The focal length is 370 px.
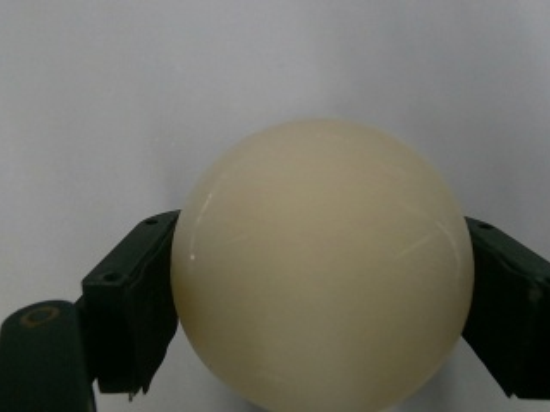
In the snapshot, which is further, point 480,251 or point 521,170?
point 521,170

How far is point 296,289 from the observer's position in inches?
2.84

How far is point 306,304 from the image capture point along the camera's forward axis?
0.072 m

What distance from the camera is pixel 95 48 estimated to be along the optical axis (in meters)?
0.113

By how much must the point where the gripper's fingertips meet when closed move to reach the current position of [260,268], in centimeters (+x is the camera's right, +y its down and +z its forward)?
(-1.1, 0.6, -4.0)

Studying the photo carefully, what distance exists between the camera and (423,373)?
0.077m

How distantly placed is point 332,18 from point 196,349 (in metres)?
0.097

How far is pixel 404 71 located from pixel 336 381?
0.086 meters

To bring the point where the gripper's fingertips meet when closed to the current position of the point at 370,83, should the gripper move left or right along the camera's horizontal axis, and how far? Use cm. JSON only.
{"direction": "right", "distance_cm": 1.9}

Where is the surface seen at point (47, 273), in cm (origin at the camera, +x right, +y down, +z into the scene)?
(-7.1, 2.1, 11.5)

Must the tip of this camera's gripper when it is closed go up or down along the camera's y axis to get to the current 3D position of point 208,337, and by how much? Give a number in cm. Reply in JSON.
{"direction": "down", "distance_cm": 2.0}

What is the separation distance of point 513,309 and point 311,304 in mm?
38

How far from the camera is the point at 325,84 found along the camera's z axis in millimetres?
110

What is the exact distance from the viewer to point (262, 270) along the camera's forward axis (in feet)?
0.238

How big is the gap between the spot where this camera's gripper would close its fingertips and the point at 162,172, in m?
0.046

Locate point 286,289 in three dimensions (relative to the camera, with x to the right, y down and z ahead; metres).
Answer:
(0.002, 0.016, 0.072)

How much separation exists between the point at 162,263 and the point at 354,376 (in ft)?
0.149

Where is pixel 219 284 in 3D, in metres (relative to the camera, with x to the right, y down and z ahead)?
(-0.011, 0.015, 0.074)

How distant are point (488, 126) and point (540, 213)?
0.029 metres

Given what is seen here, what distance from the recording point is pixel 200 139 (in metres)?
0.112

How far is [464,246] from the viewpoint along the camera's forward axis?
7.7 centimetres

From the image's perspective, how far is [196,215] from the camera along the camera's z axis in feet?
0.249

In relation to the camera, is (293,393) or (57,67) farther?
(57,67)

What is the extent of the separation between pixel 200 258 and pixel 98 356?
0.082ft

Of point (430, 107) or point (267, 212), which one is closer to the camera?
point (267, 212)
